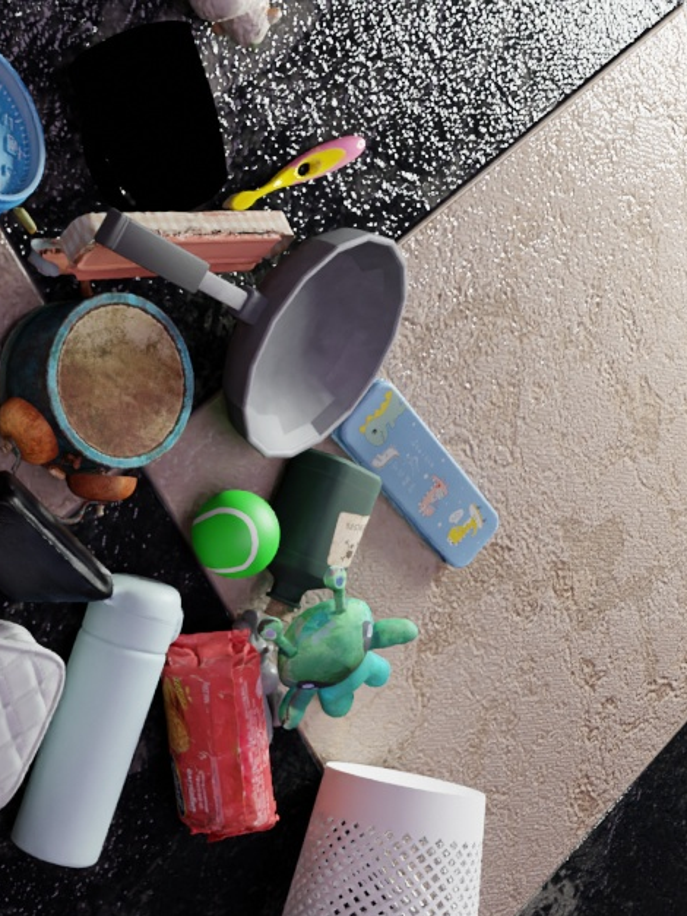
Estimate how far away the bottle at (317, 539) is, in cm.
103.5
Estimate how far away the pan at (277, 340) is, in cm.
89.3
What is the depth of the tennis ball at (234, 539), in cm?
99.1
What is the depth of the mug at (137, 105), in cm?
86.2
